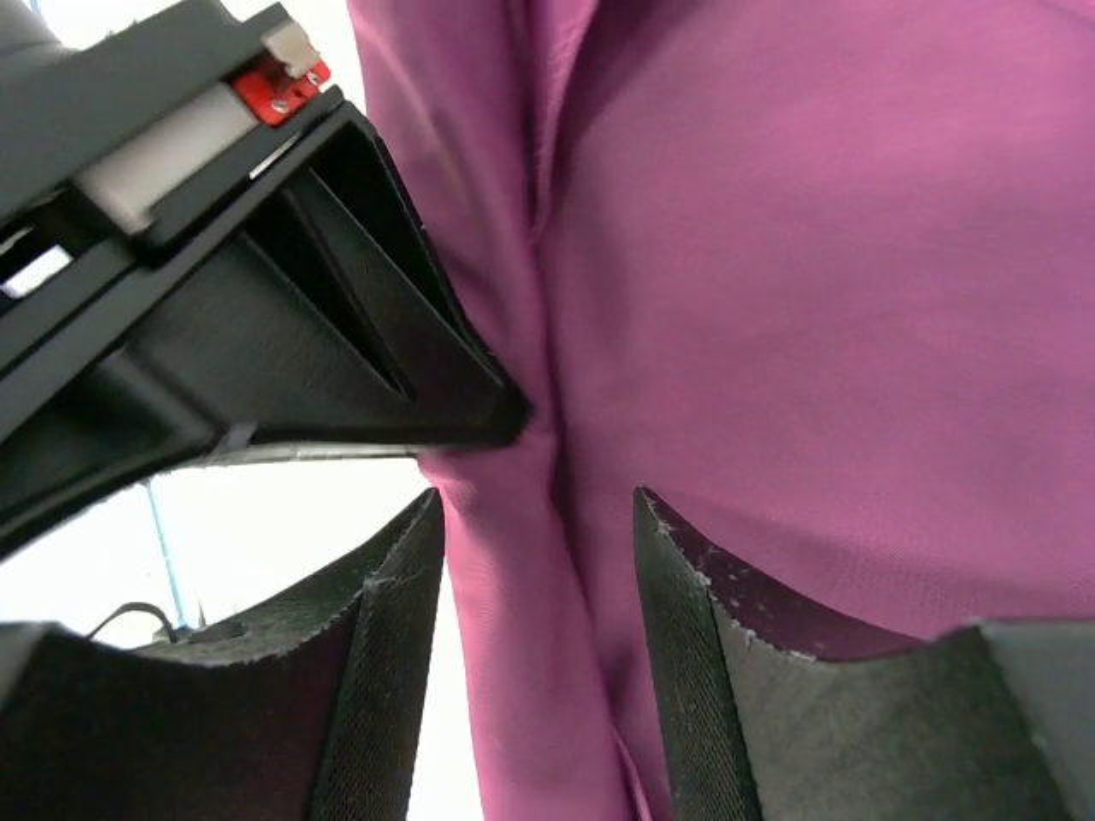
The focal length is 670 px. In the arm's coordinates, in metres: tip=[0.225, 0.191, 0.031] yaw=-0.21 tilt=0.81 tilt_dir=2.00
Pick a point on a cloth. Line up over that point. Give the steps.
Cloth: at (770, 243)
Going straight down, the gripper lands at: (591, 471)
Error right in the image ≈ 0.041 m
Error up in the image ≈ 0.056 m
Image right, in the arm's axes = (cos(yaw), sin(yaw)) = (cos(-0.21), sin(-0.21)) = (0.978, -0.208)
Image up, in the arm's axes = (-sin(yaw), cos(yaw)) = (0.208, 0.978)
Move = error right × image right + error up × image up = 0.041 × (0.978, -0.208) + 0.056 × (0.208, 0.978) = (0.052, 0.046) m
Goal = tip + move = (0.225, 0.191) + (0.052, 0.046) = (0.277, 0.237) m
Length of the move = √(0.052² + 0.046²) = 0.069 m
Lined up before the move (within 0.02 m)? 0.069 ≥ 0.02, so no
